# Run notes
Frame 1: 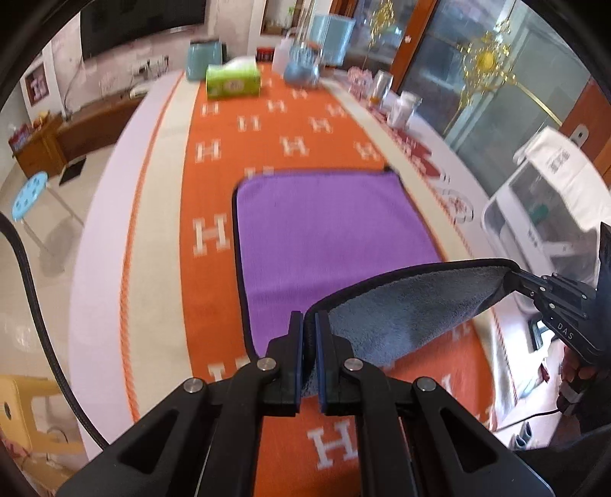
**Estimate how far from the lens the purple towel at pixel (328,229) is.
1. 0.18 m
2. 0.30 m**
2

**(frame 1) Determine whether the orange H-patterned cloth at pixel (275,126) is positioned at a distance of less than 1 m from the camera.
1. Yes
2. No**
1

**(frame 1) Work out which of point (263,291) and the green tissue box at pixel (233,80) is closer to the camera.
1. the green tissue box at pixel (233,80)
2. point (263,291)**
2

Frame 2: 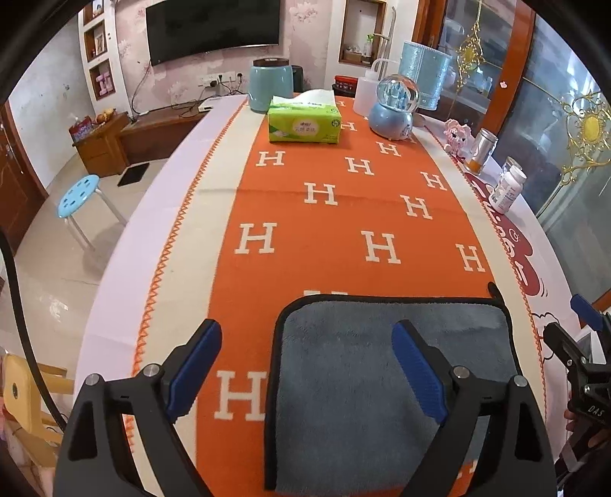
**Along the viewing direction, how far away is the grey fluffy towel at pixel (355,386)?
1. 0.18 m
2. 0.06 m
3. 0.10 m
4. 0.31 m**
1

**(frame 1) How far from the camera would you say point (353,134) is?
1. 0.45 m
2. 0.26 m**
1

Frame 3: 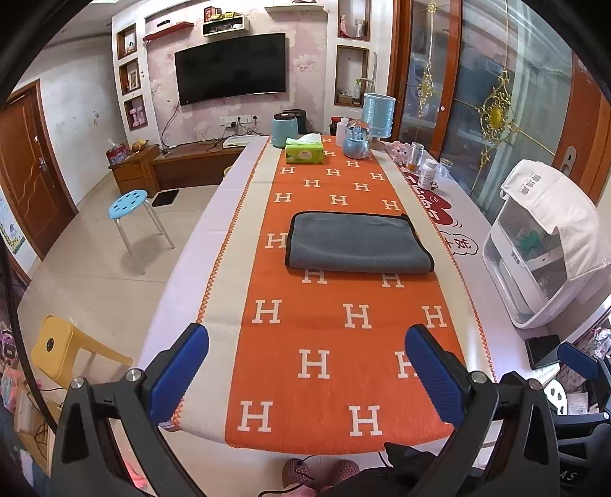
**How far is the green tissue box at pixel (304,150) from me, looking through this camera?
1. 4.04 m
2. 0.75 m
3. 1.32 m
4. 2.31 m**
2

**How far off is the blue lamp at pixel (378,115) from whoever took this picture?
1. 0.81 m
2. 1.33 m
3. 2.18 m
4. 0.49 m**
1

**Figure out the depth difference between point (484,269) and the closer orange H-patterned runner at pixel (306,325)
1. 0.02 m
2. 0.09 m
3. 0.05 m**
2

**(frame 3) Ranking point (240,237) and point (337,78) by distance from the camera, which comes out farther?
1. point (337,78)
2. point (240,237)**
1

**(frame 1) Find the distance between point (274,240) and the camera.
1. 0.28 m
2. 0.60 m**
1

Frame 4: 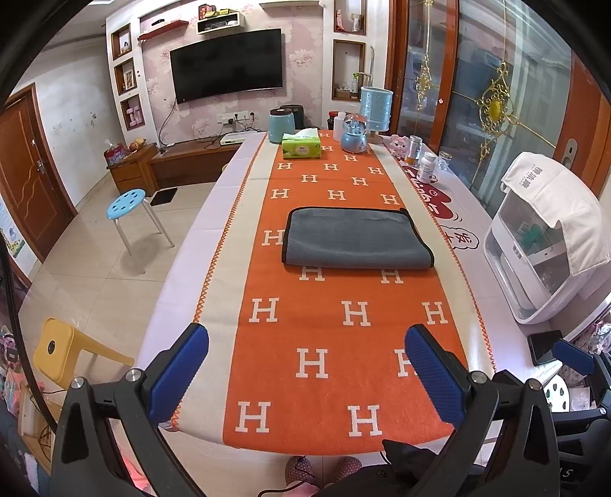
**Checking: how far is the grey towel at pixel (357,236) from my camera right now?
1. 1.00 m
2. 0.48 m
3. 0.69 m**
2

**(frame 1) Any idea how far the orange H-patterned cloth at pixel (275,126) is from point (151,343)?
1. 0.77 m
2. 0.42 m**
2

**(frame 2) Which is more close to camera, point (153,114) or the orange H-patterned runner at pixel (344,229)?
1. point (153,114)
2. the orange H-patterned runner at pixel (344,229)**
2

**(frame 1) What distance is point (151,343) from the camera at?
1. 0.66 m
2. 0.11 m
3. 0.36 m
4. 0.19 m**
4

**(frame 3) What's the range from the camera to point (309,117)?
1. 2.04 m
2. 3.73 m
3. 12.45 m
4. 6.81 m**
1

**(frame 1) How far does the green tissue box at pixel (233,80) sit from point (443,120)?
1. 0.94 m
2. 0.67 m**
2

